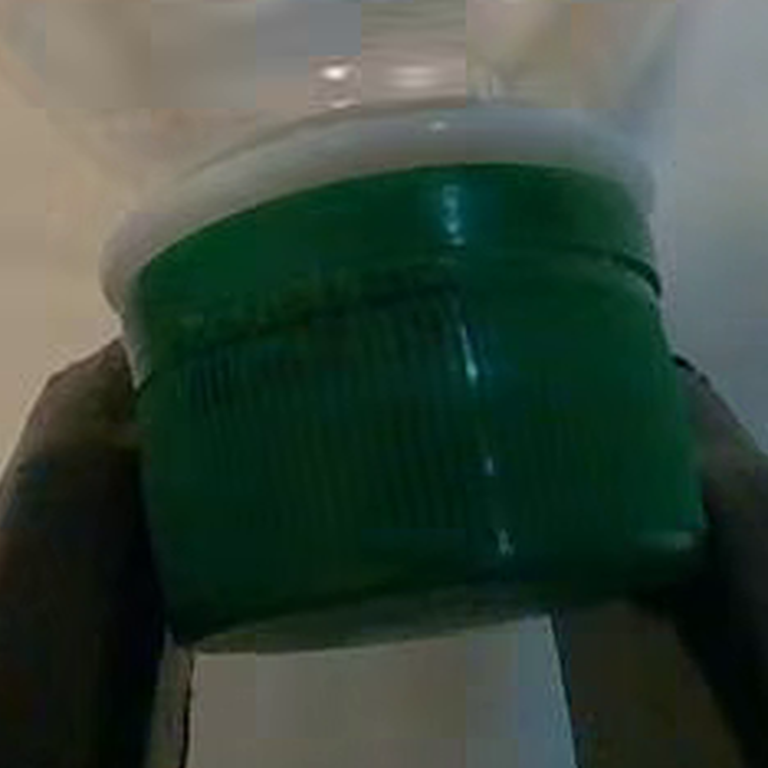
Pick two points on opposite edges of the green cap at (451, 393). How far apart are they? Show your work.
Physical span: about 2.9 cm
Opposite edges: (143, 450), (666, 355)
Span in pixels = sqrt((666 - 143)^2 + (450 - 355)^2) = 532 px
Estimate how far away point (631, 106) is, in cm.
13.0
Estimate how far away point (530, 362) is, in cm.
6.6
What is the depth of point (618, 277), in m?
0.071
